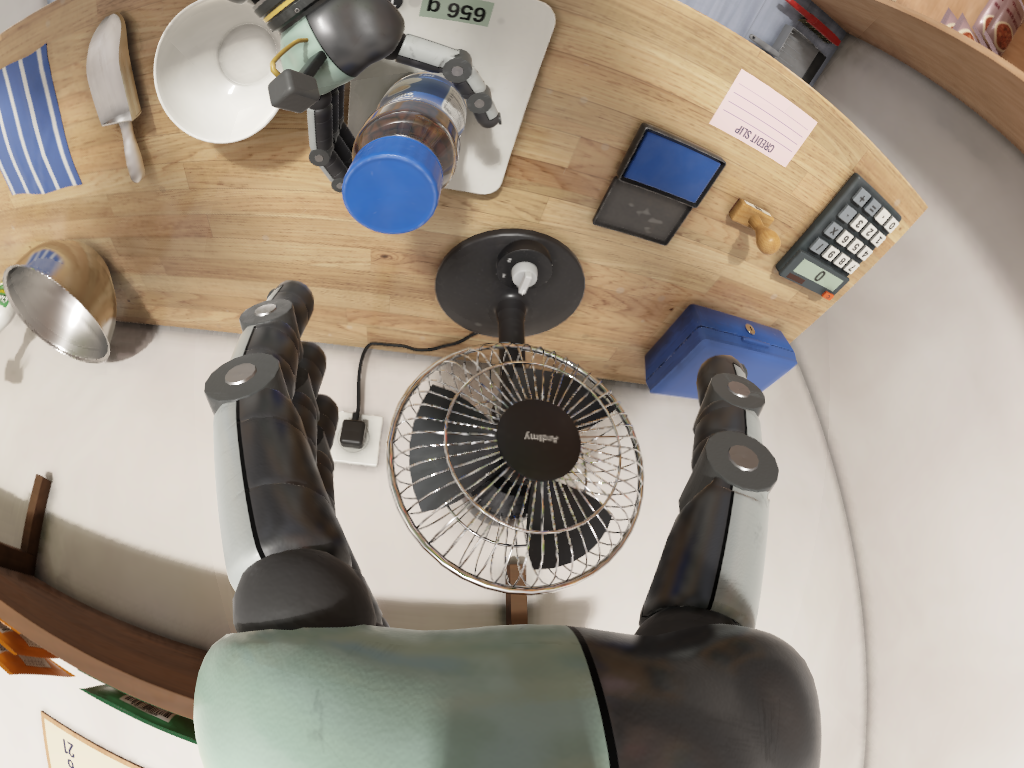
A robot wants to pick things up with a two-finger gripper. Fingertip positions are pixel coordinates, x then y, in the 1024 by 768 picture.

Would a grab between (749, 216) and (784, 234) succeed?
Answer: Yes

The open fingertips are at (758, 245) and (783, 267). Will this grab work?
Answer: No

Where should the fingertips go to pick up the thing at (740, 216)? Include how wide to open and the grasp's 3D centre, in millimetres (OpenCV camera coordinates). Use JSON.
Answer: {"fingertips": [[749, 251], [775, 212]], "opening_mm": 67, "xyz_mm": [306, -185, 404]}

